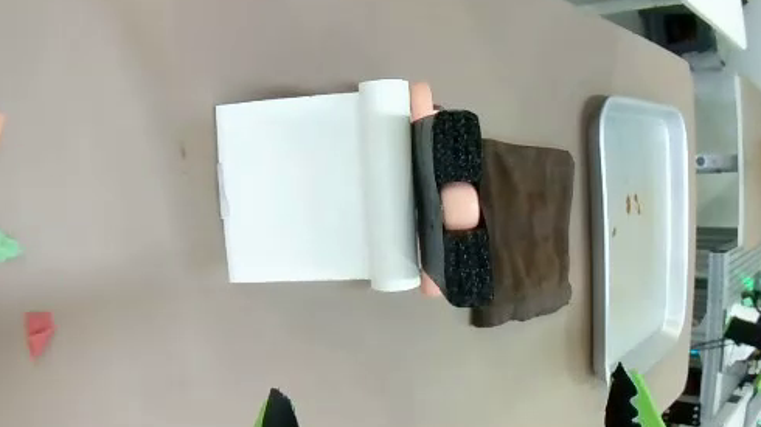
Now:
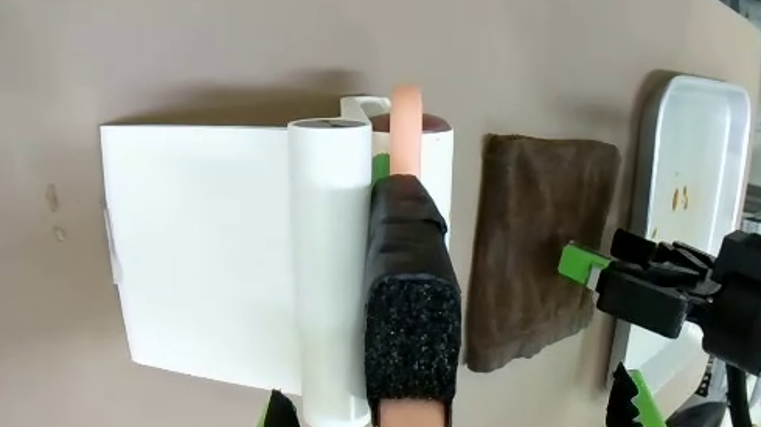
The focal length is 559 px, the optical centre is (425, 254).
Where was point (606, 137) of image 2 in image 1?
[559, 146]
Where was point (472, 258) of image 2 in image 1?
hidden
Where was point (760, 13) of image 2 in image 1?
[703, 64]
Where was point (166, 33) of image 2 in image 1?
[257, 50]
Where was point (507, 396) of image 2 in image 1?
[509, 362]
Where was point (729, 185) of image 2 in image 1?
[676, 195]
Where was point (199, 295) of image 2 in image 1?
[291, 215]
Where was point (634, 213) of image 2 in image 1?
[593, 212]
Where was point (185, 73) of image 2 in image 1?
[269, 77]
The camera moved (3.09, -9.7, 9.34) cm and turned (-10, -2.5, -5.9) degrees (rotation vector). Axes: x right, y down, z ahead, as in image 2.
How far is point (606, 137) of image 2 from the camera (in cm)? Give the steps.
Same point in image 1: (559, 146)
Lens distortion: too large to triangulate
Depth by eye ≈ 44.4 cm
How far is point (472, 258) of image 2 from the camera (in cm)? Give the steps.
Same point in image 1: hidden, so can't triangulate
Depth by eye ≈ 36.5 cm
